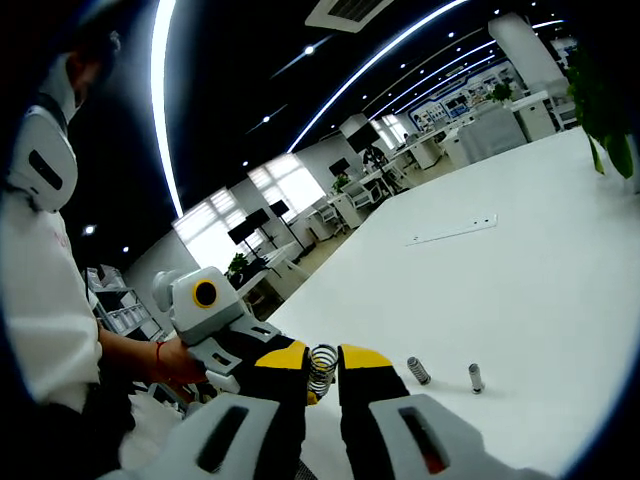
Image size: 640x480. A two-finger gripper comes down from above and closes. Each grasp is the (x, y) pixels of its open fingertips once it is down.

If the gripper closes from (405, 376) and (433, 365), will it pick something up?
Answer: Yes

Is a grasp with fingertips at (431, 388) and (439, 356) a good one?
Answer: No

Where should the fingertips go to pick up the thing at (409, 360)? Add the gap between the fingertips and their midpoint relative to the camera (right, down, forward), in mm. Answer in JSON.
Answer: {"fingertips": [[407, 379], [430, 363]], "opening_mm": 36, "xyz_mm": [123, 159, 217]}

